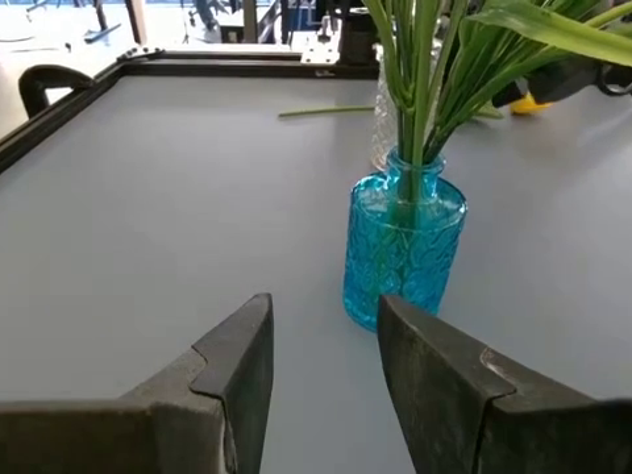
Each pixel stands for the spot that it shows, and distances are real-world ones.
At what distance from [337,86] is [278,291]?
1.352ft

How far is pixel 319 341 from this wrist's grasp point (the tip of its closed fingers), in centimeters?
16.5

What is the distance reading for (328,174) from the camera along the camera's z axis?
1.403 ft

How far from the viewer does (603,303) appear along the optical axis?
0.995 ft

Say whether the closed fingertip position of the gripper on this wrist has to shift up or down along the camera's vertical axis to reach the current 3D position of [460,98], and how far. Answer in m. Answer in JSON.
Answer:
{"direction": "up", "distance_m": 0.082}

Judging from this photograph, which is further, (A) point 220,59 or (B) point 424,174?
(A) point 220,59

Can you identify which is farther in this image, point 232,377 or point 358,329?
point 358,329

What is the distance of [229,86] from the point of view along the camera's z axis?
2.018 ft

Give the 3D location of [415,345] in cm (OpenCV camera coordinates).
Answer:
(1.9, 2.1, 8.2)

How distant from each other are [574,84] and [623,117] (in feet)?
0.744

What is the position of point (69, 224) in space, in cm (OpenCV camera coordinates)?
(-21.4, -1.1, 35.4)

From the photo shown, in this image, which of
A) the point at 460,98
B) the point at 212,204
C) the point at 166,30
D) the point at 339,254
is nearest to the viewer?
the point at 460,98

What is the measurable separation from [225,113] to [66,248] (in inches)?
11.08

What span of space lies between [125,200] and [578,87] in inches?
16.23

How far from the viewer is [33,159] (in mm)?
438

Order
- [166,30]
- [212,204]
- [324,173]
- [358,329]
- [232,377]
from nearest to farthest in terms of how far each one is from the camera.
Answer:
[232,377] < [358,329] < [212,204] < [324,173] < [166,30]

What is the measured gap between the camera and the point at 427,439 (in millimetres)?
79

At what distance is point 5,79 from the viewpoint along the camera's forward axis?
111.92 inches

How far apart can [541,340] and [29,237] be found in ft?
1.282

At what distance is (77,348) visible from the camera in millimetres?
255

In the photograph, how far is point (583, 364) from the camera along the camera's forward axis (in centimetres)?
26.4

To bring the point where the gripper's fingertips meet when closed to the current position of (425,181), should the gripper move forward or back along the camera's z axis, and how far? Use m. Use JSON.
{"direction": "forward", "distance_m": 0.117}

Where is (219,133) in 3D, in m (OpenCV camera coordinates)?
(-0.114, -0.121, 0.495)

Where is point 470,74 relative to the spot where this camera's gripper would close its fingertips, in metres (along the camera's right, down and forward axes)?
(0.063, -0.089, 0.076)

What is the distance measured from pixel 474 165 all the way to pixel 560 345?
8.83 inches

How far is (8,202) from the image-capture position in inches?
14.80

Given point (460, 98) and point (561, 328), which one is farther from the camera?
point (561, 328)
